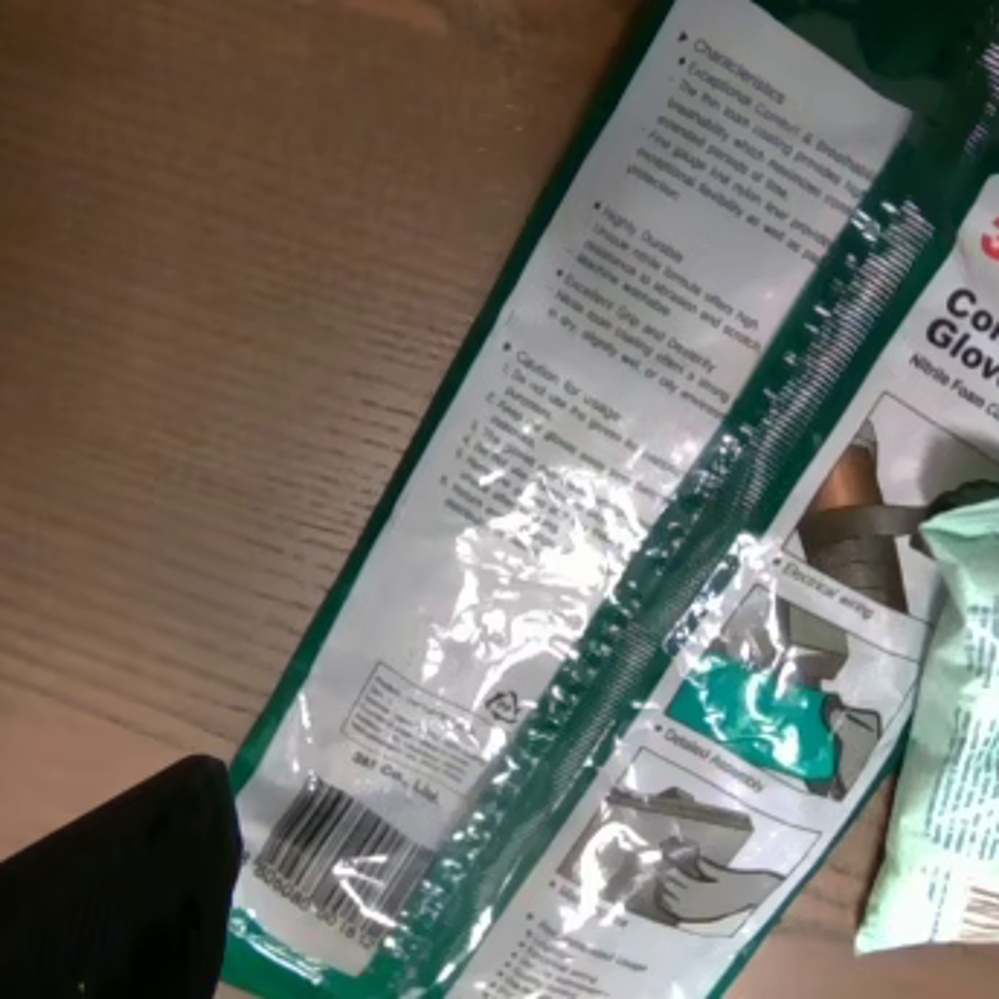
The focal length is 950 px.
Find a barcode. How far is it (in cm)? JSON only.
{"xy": [338, 858], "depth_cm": 24.0}
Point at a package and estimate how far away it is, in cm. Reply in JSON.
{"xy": [951, 190], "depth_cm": 18.4}
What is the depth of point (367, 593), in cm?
22.2
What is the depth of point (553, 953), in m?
0.231
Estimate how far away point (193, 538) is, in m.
0.221
